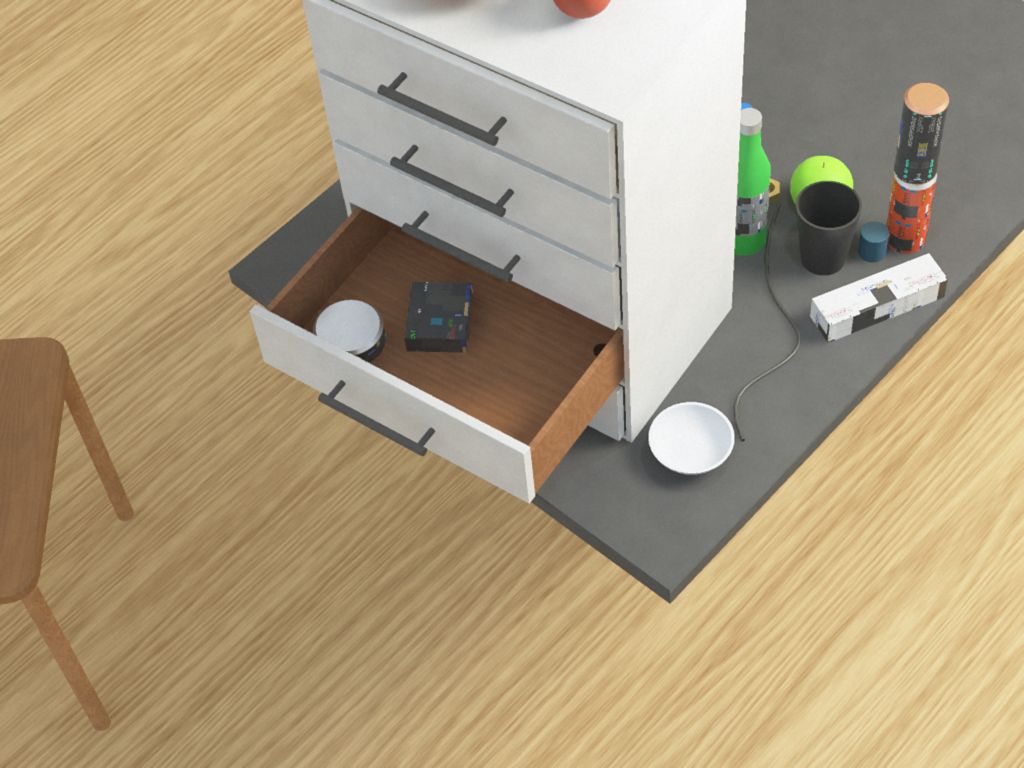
Measured from the camera, the bowl at (691, 438) is 232 cm away.
The box at (439, 317) is at a depth of 227 cm.
Judging by eye, the spot at (197, 424) is 324 cm from the camera.
Measured in 3D, the distance from the bowl at (691, 438) to the box at (439, 317) is 34 cm.
The real-world distance between the spot at (282, 293) and the cylinder at (873, 241) is approximately 77 cm.
Straight-line distance, the can at (921, 133) to the spot at (816, 187): 18 cm.
Going straight from the spot at (928, 133) to the spot at (154, 702) covers 148 cm.
The spot at (816, 187) sits 241 cm from the camera.
